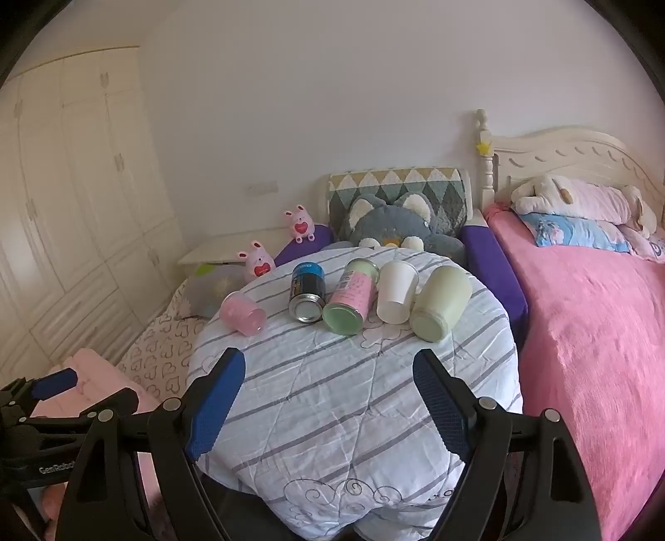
Work out which of the spot at <260, 183> and the striped quilt-covered round table located at <333, 416> is closer to the camera.
Answer: the striped quilt-covered round table located at <333, 416>
the spot at <205, 169> vs the spot at <347, 103>, which is further away
Answer: the spot at <205, 169>
In terms of depth, which comes first from the camera: the spot at <271, 226> or the spot at <196, 435>?
Answer: the spot at <196, 435>
what depth is the spot at <186, 293> at
No need to be exact.
Answer: around 4 ft
In the actual world, the striped quilt-covered round table located at <333, 416> is how far from the spot at <260, 183>? No need to be exact.
Answer: around 5 ft
How far is it from the spot at <271, 226> over to the spot at <205, 169>? No need to be exact.
Answer: around 2 ft
How far away from the viewer does the spot at <184, 98> sit? No need to be exact.
Answer: around 4 ft
